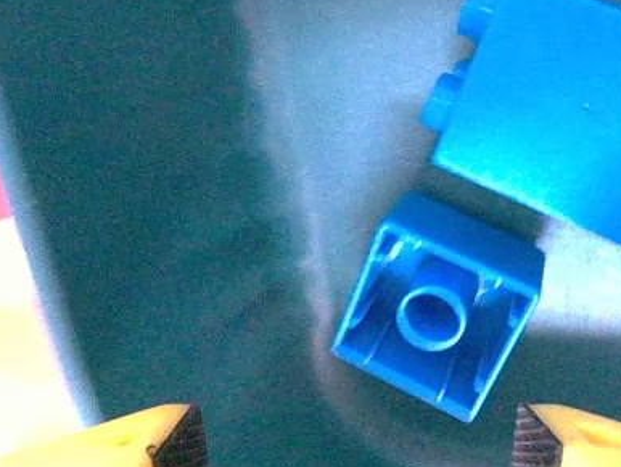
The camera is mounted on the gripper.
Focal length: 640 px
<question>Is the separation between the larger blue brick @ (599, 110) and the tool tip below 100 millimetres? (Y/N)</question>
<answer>Y</answer>
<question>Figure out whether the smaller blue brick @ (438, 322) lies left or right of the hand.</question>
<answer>right</answer>
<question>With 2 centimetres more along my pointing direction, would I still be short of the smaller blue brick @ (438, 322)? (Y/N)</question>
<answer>Y</answer>
